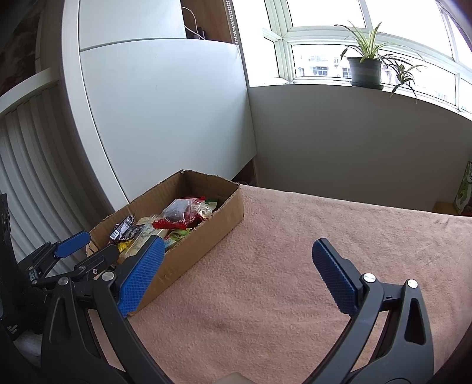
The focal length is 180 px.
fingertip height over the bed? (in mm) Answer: 117 millimeters
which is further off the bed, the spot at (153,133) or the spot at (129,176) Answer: the spot at (153,133)
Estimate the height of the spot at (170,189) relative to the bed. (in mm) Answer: 37 millimeters
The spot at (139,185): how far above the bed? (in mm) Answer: 58 millimeters
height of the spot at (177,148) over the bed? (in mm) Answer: 81 millimeters
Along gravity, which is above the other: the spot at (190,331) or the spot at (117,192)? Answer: the spot at (117,192)
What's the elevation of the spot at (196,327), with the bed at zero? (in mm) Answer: 0 millimeters
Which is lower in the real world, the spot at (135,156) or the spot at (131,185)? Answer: the spot at (131,185)
